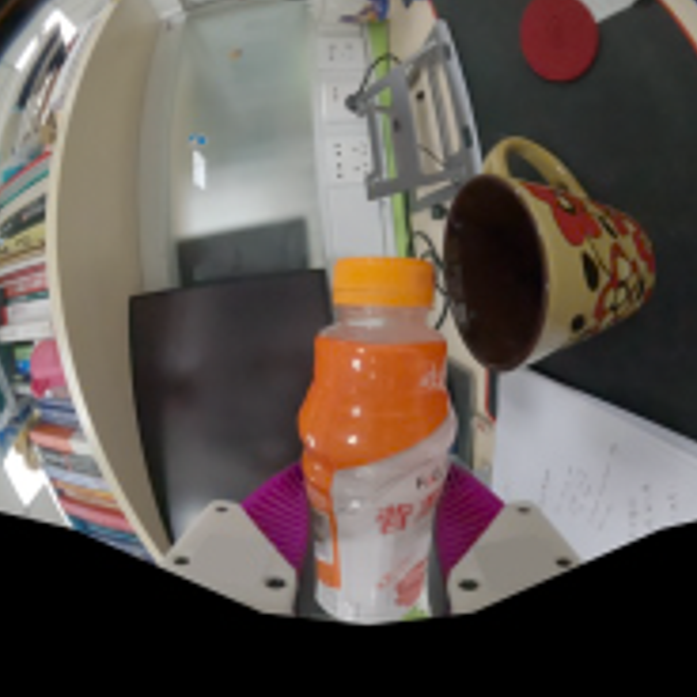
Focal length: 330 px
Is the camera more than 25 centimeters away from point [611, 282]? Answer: no
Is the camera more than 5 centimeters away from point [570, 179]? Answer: yes
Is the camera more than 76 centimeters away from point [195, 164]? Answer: no
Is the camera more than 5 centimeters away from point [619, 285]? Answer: yes
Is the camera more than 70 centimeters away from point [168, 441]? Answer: no
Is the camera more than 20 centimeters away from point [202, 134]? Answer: yes
